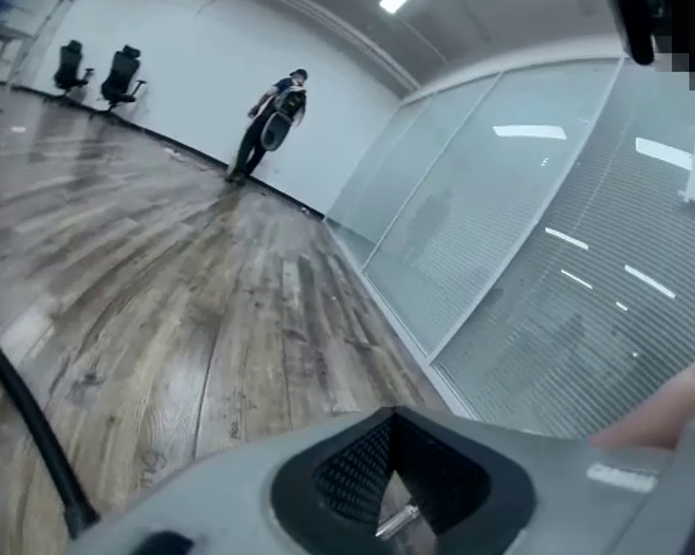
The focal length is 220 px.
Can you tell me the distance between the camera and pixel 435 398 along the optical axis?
0.781m

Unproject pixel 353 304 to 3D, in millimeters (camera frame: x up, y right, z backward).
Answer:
(-155, 32, -1277)

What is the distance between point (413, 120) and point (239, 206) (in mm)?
2301

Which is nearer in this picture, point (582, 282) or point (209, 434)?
point (209, 434)

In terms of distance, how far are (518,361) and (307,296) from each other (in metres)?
0.964

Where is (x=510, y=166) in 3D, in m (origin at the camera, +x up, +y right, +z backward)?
(0.685, 0.901, -0.997)

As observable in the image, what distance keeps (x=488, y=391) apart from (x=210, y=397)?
0.926 metres

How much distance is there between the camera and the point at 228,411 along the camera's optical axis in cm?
38.8

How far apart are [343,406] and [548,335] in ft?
2.532

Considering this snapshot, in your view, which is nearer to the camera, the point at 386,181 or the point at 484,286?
the point at 484,286

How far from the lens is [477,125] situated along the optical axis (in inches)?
54.34

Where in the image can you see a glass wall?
(570, 256)

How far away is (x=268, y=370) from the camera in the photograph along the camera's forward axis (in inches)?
21.58

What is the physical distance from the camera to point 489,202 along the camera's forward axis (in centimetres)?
104.5

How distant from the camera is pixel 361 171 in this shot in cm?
319.0

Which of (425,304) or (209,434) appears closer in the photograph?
(209,434)

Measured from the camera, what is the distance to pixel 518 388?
1.935 ft

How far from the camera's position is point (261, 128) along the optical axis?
8.237ft
